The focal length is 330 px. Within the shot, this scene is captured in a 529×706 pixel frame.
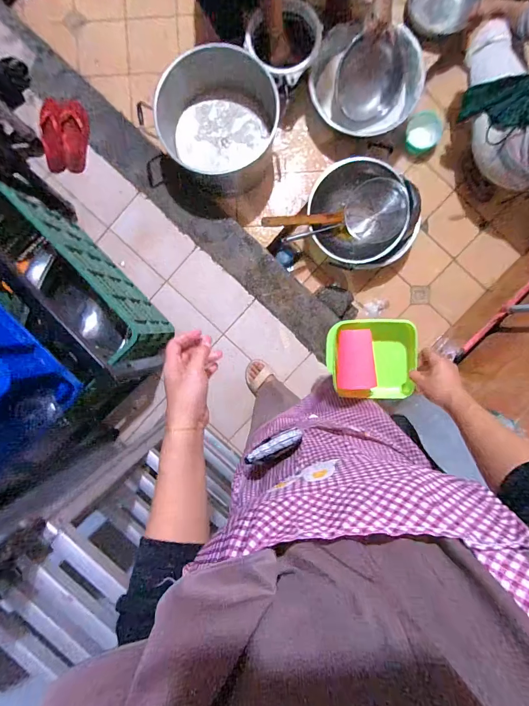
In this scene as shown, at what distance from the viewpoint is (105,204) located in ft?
4.292

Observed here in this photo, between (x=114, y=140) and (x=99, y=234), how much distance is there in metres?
0.357

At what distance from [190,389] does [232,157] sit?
3.926 ft

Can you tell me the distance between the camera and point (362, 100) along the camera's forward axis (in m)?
1.259

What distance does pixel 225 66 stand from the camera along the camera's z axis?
1179 millimetres

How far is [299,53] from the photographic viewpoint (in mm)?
1195

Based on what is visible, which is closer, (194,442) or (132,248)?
(194,442)

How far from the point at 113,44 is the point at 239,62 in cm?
61.5

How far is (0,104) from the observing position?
1128 millimetres

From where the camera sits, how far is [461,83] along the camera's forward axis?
57.86 inches

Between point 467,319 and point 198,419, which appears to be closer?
point 198,419

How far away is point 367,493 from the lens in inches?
8.94

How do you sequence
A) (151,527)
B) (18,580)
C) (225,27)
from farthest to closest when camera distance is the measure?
(225,27)
(18,580)
(151,527)

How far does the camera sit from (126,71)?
54.23 inches

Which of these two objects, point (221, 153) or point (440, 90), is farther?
point (440, 90)

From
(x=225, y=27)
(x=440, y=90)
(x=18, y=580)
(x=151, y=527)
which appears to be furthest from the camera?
(x=440, y=90)

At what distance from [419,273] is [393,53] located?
795 mm

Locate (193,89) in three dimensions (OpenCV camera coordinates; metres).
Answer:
(-0.256, -0.954, 1.212)

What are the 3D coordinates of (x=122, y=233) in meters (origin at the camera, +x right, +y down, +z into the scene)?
(-0.561, -0.472, 1.322)

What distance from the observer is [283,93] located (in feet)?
3.505

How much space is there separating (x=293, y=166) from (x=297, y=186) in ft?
0.248

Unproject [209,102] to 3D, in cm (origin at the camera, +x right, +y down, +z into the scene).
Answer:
(-20.9, -94.6, 126.3)

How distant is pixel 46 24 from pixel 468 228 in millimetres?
1933
